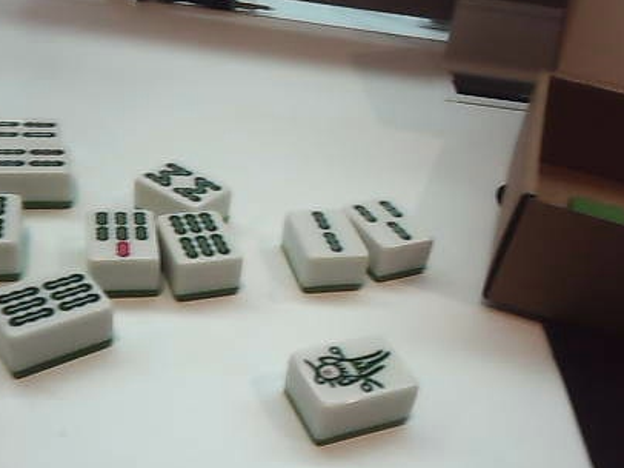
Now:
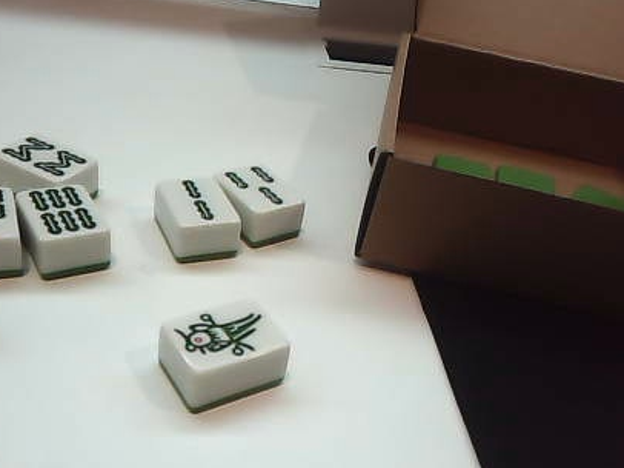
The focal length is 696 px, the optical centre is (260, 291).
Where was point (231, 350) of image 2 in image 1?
[359, 385]
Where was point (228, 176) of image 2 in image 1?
[356, 209]
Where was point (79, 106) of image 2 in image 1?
[211, 134]
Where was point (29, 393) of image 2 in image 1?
[163, 410]
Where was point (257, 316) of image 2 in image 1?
[385, 353]
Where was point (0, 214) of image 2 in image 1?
[143, 236]
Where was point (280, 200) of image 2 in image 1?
[408, 236]
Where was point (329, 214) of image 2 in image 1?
[455, 252]
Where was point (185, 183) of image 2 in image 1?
[314, 214]
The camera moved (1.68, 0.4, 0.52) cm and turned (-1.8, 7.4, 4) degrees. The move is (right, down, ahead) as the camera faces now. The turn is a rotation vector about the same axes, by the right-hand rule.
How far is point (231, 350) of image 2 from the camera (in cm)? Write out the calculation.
Match in image 1: (359, 385)
Lens distortion: small
Corrected for the turn = (359, 385) rotated by (1.8, -7.4, -4) degrees = (274, 358)
Shift in x = 274 − 231 = 43 px
Pixels from centre = 274 − 260 = 14 px
Depth = (focal length × move right − pixels from centre × move ahead) / shift = (696 × 1.68 − 14 × 0.52) / 43 = (1169.28 − 7.28) / 43 = 1162 / 43 = 27.0 cm
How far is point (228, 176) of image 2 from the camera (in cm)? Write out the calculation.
Match in image 1: (356, 209)
Lens distortion: small
Corrected for the turn = (356, 209) rotated by (1.8, -7.4, -4) degrees = (259, 184)
Shift in x = 259 − 228 = 31 px
Pixels from centre = 259 − 260 = -1 px
Depth = (focal length × move right − pixels from centre × move ahead) / shift = (696 × 1.68 − (-1) × 0.52) / 31 = (1169.28 − (-0.52)) / 31 = 1169.8 / 31 = 37.7 cm
